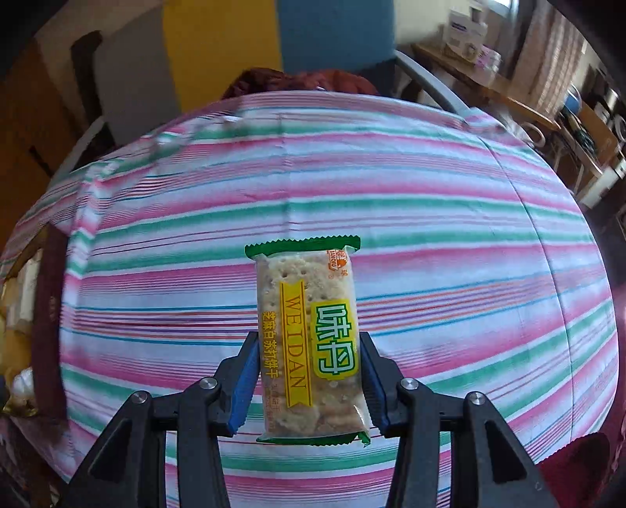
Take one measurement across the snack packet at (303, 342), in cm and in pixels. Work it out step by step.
Physical size: about 4.4 cm
Opposite edges: (260, 345), (358, 339)
Apparent size = sqrt((358 - 260)^2 + (345 - 339)^2) = 98 px
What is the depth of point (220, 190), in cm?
25.7
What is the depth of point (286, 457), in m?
0.143
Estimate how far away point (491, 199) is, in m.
0.243
